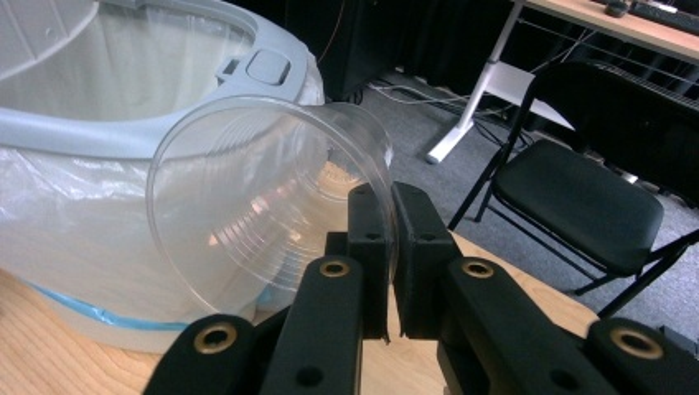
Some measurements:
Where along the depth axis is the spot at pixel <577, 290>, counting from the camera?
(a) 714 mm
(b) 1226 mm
b
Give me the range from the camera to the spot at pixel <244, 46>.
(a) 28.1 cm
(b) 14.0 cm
a
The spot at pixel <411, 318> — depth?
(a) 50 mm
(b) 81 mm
b
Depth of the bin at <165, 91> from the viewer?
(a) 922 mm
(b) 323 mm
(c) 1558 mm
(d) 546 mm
b
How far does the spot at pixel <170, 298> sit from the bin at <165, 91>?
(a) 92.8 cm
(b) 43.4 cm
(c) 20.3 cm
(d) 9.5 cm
c
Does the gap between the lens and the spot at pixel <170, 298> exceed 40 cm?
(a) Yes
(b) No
b
